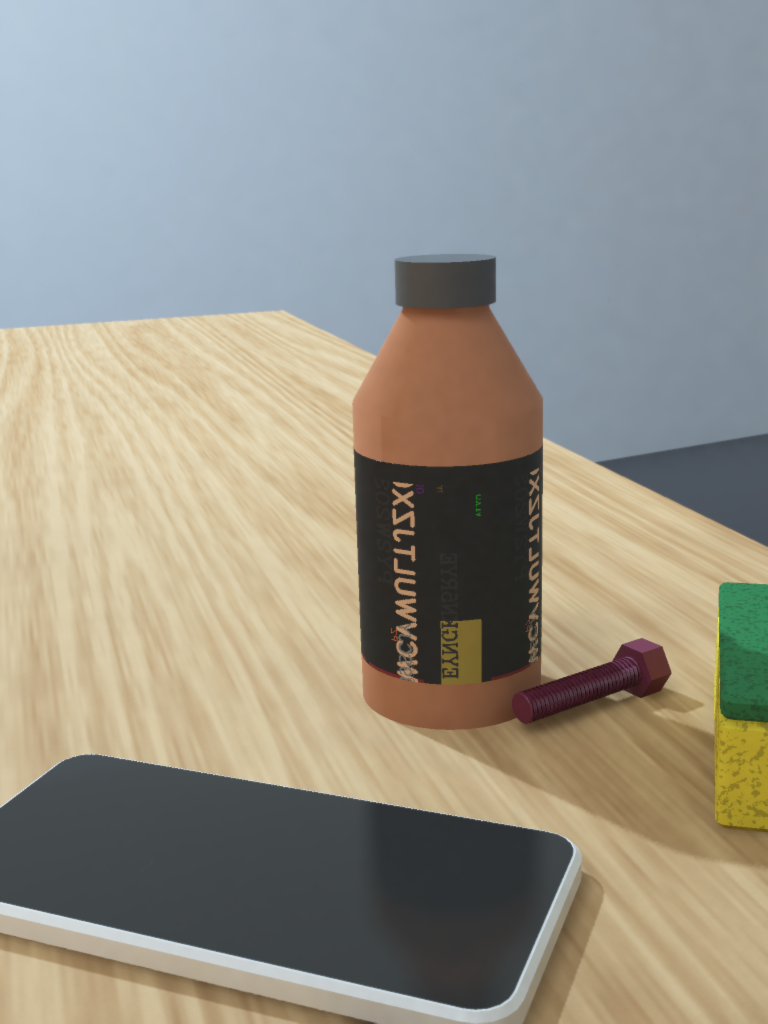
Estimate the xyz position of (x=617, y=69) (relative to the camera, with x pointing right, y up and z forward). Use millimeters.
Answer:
(785, 1488, 4123)

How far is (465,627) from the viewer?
0.364m

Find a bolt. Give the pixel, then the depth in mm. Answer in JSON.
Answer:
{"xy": [625, 673], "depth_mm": 385}

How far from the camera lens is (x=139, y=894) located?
28.0 centimetres

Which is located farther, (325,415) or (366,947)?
(325,415)

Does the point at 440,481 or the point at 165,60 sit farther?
the point at 165,60

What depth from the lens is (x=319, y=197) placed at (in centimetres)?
374.3

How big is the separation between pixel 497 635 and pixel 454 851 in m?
0.088

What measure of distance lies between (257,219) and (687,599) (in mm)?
3358

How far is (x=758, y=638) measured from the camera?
0.340 meters

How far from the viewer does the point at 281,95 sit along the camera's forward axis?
3.613 m

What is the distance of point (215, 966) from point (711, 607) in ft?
0.883

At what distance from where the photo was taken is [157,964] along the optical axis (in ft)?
0.866

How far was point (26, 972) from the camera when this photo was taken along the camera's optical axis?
267mm

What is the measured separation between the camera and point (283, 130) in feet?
11.946

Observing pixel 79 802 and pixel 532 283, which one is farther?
pixel 532 283

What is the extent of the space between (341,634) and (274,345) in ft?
2.406

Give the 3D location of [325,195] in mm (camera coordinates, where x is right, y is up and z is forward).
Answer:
(-179, 968, 3751)
